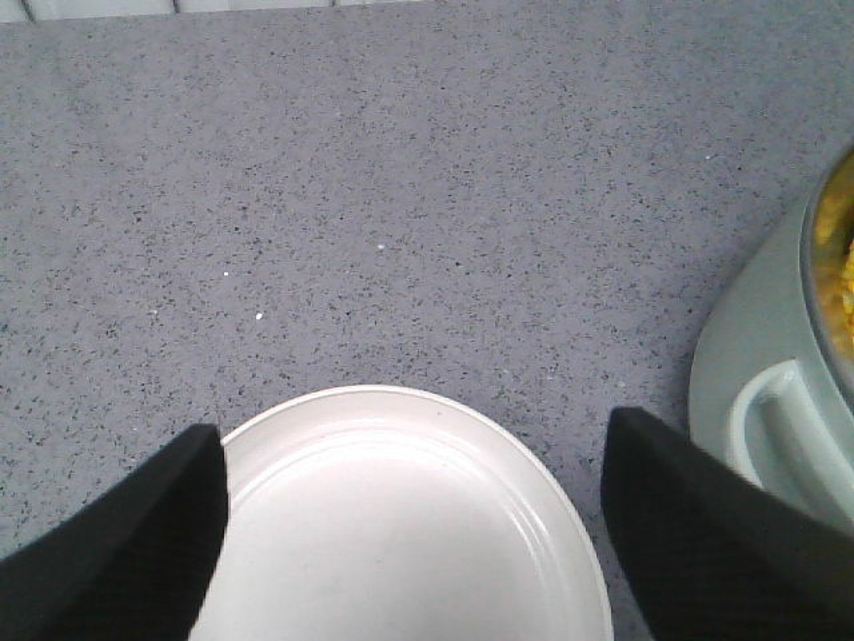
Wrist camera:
Input: If I add a logo on one half, which half keeps it off the pot at pixel (771, 370), right or left?
Output: left
Input: On a centred gripper, which side is a bumper pad against the pot at pixel (771, 370) least needed, right or left?
Output: left
